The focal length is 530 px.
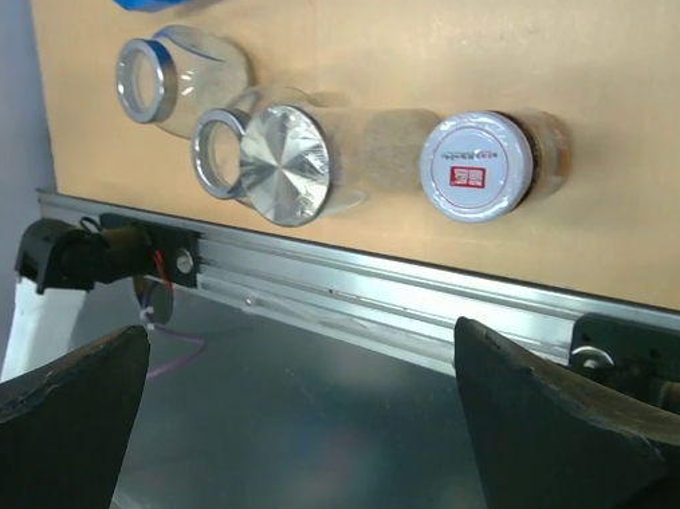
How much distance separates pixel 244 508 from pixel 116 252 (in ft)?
1.192

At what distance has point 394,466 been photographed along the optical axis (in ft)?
1.622

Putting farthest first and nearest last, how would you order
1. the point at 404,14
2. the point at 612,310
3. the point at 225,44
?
the point at 225,44 → the point at 404,14 → the point at 612,310

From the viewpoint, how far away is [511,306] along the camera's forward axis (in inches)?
15.45

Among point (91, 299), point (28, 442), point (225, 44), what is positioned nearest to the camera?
point (28, 442)

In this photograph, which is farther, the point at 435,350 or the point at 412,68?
the point at 435,350

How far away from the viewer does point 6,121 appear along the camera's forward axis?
2.466 ft

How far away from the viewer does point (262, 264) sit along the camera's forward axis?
55.2 cm

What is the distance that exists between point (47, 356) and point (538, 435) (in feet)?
1.977

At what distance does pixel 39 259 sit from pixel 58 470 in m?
0.508

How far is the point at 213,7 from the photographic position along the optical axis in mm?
510

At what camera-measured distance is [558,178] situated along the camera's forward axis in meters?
0.333

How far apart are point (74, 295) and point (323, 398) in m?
0.296

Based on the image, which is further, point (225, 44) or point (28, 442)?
point (225, 44)

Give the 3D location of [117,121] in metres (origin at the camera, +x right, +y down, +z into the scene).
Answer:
(-0.281, -0.168, 0.657)

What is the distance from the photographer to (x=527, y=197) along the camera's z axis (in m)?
0.301

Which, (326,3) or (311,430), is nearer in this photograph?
(326,3)

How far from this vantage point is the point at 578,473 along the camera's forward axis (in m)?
0.074

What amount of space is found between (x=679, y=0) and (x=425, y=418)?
345 mm

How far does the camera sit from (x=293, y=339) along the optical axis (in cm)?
54.5

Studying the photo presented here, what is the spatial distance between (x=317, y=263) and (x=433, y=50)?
8.48 inches

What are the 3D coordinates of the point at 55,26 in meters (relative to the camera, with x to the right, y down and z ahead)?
(-0.384, -0.309, 0.699)

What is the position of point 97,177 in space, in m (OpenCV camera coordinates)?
(-0.337, -0.107, 0.721)
